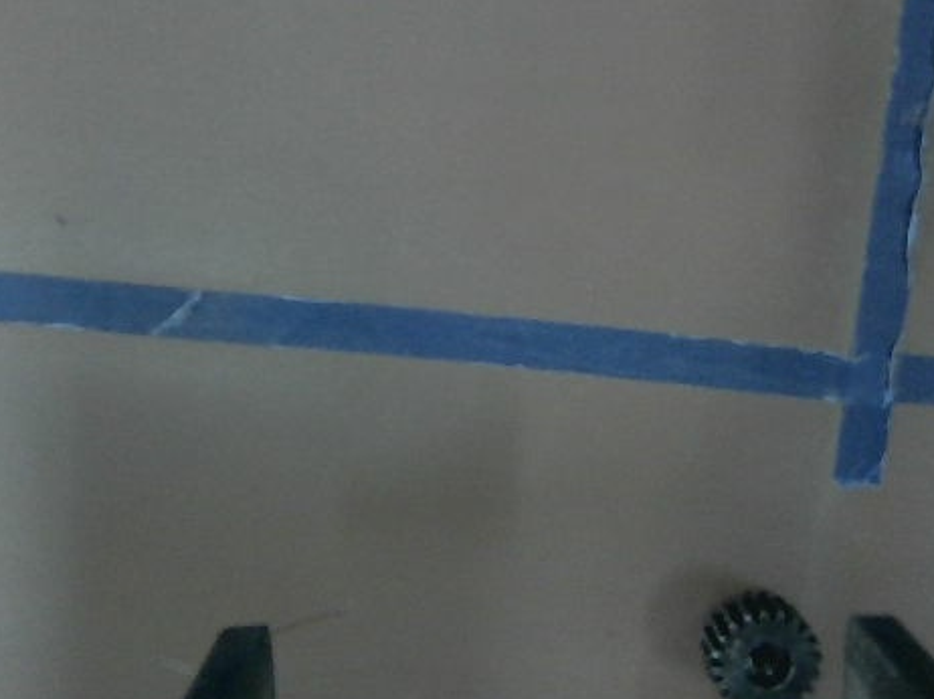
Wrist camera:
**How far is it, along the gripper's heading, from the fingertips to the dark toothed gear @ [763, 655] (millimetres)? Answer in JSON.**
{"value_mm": 26}

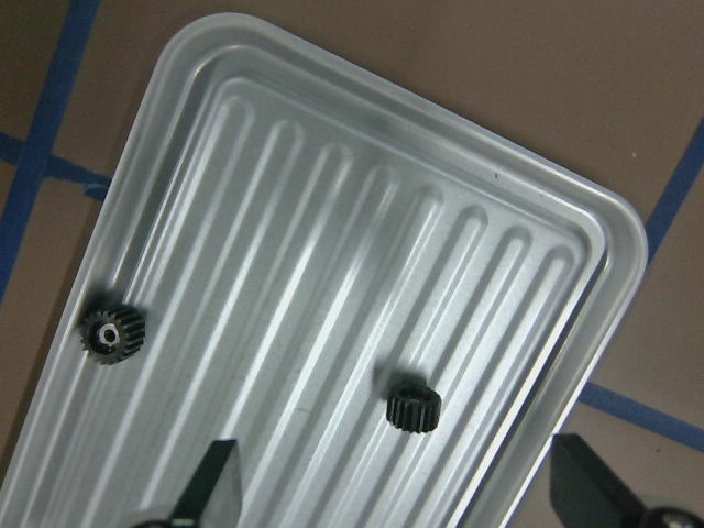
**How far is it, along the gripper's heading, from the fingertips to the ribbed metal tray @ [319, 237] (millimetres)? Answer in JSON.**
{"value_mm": 51}

